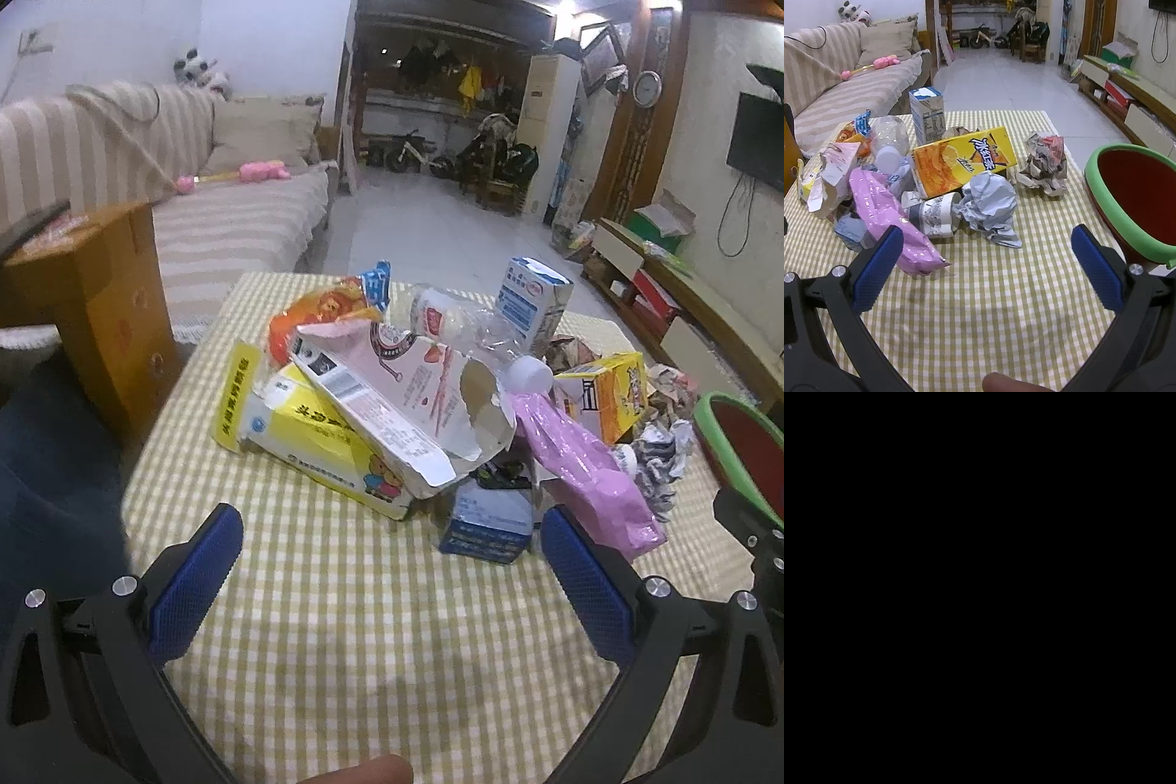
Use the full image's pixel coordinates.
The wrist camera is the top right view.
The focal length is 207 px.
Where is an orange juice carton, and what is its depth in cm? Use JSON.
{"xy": [962, 159], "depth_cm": 22.9}
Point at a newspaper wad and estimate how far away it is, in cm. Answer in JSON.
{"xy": [1046, 162], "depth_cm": 24.9}
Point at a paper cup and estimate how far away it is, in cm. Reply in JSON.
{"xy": [932, 212], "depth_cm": 19.0}
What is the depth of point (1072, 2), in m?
2.093
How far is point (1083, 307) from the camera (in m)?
0.152
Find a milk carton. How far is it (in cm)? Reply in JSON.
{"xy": [929, 115], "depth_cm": 26.9}
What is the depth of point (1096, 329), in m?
0.131
